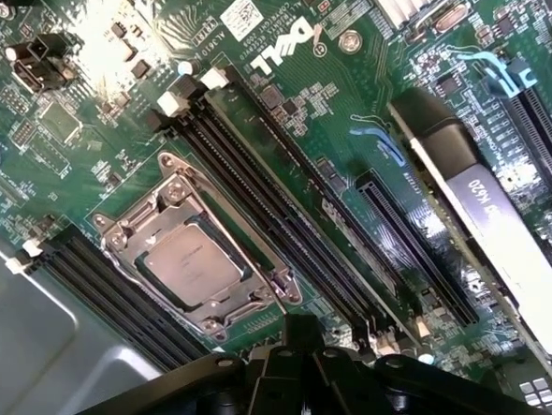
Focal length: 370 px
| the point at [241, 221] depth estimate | 7.0 in. |
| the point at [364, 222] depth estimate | 6.7 in. |
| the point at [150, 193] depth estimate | 7.0 in. |
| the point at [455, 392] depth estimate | 3.3 in. |
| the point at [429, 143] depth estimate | 3.3 in. |
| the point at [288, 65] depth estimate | 5.7 in. |
